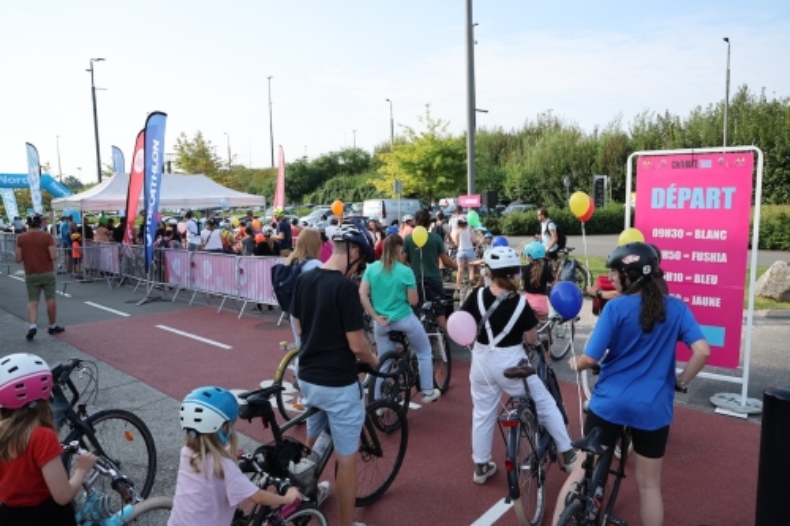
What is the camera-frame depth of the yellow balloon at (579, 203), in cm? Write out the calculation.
Edge pixels: (578, 191), (578, 218)
Real size across the line of sight ~ 28.6 cm
Apparent size = 218 - 191 = 27 px
Focal length ~ 590 px
Depth = focal length * real size / apparent size = 590 * 28.6 / 27 = 625.0 cm
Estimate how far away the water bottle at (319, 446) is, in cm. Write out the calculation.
Edge pixels: (329, 433), (312, 460)
Real size across the line of sight ~ 19.5 cm
Apparent size = sqrt((329 - 312)**2 + (460 - 433)**2) = 32 px
Depth = focal length * real size / apparent size = 590 * 19.5 / 32 = 359.5 cm
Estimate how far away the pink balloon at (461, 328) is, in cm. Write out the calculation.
Edge pixels: (461, 310), (461, 346)
Real size across the line of sight ~ 23.2 cm
Apparent size = 346 - 310 = 36 px
Depth = focal length * real size / apparent size = 590 * 23.2 / 36 = 380.2 cm
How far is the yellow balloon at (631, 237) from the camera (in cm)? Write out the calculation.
Edge pixels: (617, 240), (644, 236)
Real size across the line of sight ~ 24.6 cm
Apparent size = sqrt((644 - 617)**2 + (240 - 236)**2) = 27 px
Depth = focal length * real size / apparent size = 590 * 24.6 / 27 = 537.6 cm
